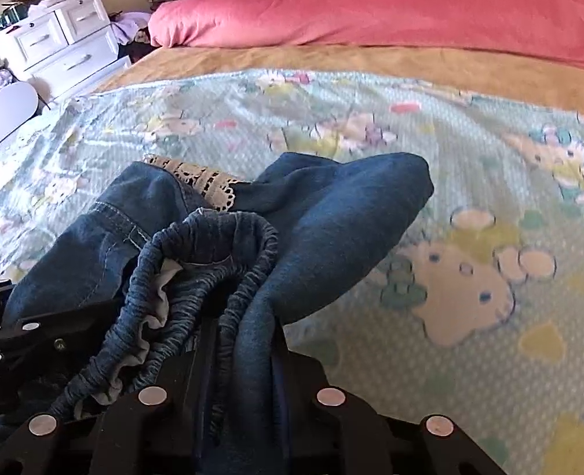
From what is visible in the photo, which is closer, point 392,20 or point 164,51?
point 392,20

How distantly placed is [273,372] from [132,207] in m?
0.114

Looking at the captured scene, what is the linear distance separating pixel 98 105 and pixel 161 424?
72.1 centimetres

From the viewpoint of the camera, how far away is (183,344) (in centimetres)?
11.4

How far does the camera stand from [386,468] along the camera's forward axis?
0.055 metres

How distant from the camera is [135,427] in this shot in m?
0.061

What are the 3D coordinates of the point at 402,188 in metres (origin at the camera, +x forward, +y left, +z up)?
(0.148, -0.048, 0.021)

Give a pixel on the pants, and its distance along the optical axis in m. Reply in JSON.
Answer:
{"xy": [324, 234], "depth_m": 0.130}

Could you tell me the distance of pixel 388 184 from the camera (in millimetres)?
147

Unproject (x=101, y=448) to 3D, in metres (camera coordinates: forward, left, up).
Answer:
(0.052, 0.035, -0.041)

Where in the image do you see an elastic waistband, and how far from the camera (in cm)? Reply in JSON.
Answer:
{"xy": [196, 273], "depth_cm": 12.5}

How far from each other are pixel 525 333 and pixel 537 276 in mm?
45

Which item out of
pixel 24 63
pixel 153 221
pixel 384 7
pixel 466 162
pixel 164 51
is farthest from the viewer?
pixel 24 63

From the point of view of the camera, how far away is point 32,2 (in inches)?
40.63

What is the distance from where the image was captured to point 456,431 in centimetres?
6.7

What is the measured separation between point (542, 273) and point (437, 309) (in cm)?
8.3

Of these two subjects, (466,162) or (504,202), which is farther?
(466,162)

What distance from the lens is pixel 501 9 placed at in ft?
1.493

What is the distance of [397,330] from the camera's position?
0.628 feet
